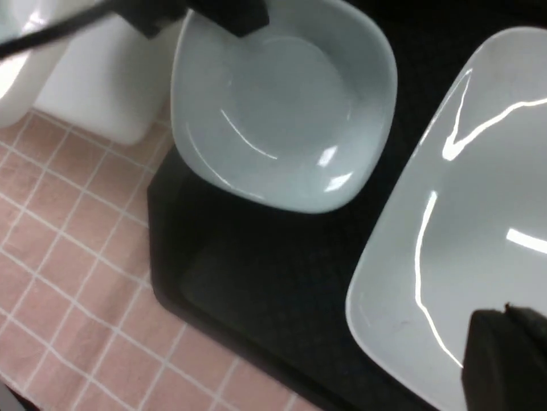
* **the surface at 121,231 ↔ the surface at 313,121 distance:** 0.189 meters
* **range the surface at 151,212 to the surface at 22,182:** 0.147 meters
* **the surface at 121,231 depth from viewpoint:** 0.424 meters
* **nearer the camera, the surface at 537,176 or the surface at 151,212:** The surface at 537,176
